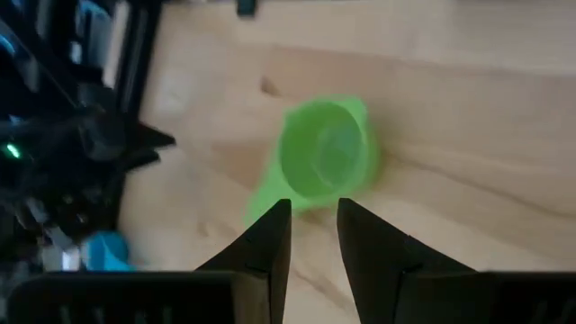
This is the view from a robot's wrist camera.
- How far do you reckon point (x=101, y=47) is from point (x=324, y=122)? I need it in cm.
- Approx. 51cm.
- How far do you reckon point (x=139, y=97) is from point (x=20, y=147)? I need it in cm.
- Approx. 23cm.
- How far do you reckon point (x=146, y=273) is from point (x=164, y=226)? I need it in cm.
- Approx. 38cm.
